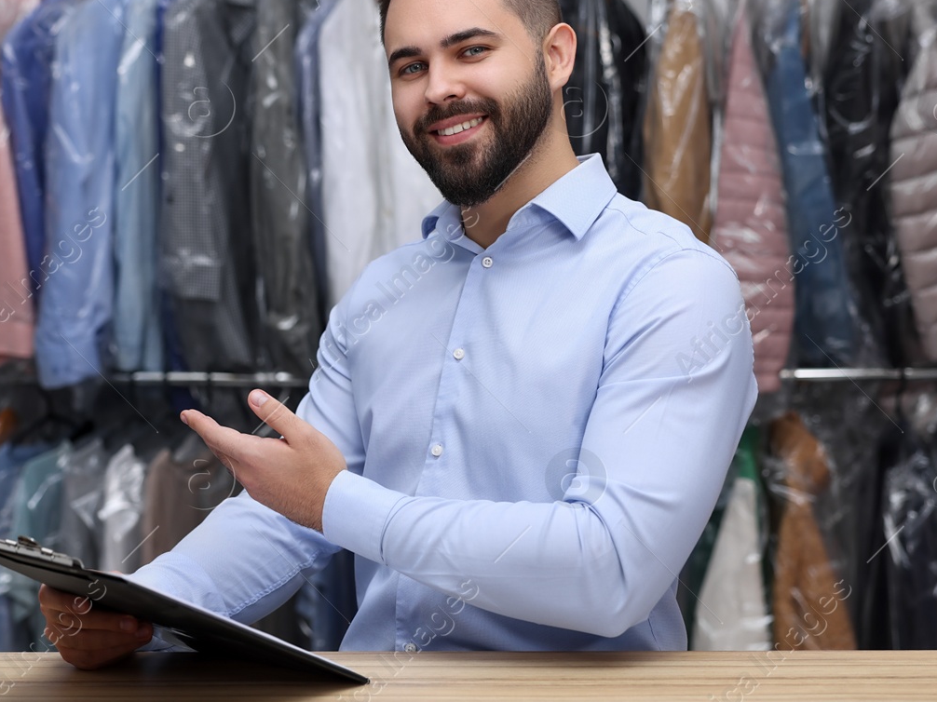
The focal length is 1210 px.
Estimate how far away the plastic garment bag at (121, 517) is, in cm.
228.1
